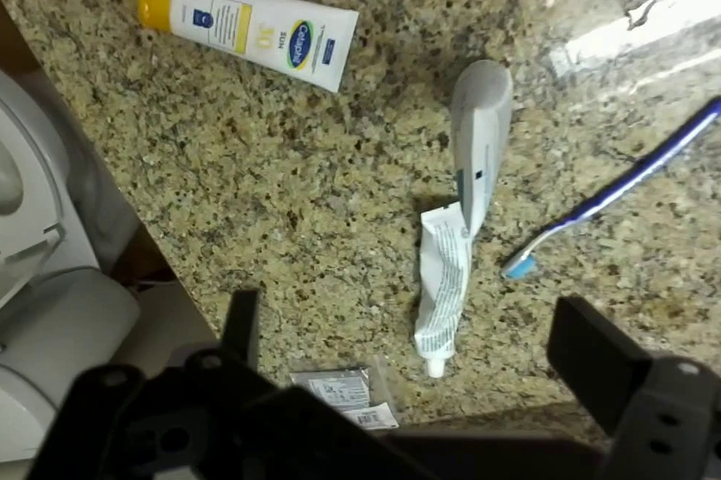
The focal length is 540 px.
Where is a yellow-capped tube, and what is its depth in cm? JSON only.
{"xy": [262, 32], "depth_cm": 39.9}
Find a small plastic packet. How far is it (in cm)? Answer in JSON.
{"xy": [347, 390], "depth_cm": 55.8}
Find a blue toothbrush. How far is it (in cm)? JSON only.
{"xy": [618, 186], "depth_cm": 38.6}
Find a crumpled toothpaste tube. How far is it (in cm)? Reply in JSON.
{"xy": [444, 285], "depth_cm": 44.2}
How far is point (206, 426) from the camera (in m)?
0.114
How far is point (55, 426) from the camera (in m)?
0.093
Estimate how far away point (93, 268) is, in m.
1.220
